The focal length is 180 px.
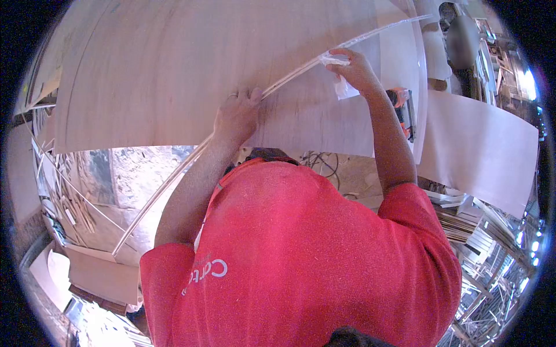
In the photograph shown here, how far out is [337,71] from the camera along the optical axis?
1.153 feet

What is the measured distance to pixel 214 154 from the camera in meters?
0.319

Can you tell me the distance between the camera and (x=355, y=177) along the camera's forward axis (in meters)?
1.783

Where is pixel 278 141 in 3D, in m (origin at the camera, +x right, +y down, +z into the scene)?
(0.000, -0.101, 0.457)

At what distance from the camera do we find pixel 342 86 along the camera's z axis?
14.54 inches

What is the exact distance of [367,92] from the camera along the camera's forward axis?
0.319 meters

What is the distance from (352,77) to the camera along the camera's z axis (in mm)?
331

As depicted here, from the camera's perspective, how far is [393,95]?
1.446 feet

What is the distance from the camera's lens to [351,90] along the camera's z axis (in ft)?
1.192

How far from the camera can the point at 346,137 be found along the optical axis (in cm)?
50.6
